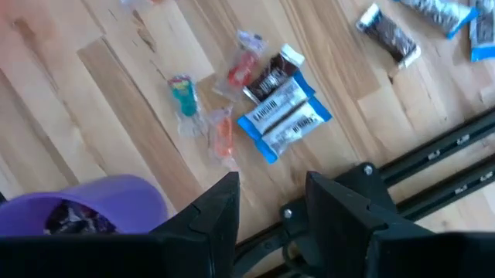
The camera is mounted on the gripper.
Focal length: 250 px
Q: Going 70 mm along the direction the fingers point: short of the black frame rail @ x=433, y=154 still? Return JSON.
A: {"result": true}
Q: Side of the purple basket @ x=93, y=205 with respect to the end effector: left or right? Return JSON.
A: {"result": "left"}
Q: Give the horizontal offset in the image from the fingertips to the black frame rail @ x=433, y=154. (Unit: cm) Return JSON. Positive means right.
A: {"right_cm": 20.3}
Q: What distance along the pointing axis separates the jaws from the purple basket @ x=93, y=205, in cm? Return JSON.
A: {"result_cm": 7.2}
